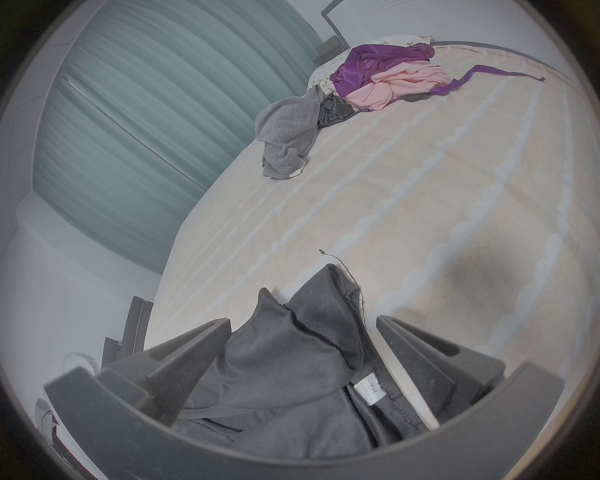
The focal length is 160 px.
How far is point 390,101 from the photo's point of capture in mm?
241

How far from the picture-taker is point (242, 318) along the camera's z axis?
0.21 metres

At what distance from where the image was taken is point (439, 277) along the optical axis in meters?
0.10

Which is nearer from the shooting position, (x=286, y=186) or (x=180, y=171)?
(x=286, y=186)

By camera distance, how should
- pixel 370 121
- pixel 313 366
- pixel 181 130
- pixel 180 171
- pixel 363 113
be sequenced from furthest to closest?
pixel 180 171, pixel 181 130, pixel 363 113, pixel 370 121, pixel 313 366

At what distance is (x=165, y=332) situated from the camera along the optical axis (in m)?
0.40

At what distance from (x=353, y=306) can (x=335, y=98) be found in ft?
1.47

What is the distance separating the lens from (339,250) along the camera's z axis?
17.1cm

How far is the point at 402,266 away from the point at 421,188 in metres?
0.09

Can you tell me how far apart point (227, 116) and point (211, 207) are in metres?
0.97

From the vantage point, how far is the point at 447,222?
110mm

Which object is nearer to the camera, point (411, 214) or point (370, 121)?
point (411, 214)

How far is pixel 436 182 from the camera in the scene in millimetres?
131

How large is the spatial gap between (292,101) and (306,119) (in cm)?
5.9

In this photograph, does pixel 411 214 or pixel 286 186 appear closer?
pixel 411 214

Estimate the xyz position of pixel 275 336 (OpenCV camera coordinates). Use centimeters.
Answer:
(-2.3, 9.3, 14.2)

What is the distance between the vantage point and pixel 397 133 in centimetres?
19.4

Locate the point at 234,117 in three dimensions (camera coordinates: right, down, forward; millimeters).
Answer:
(-541, -1017, 1092)

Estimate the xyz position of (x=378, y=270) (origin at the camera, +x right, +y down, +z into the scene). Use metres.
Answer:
(0.071, 0.027, 0.135)

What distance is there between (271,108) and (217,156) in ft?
4.07

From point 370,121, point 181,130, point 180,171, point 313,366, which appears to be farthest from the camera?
point 180,171

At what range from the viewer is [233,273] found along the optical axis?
279mm

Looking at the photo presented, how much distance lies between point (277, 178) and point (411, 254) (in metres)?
0.32
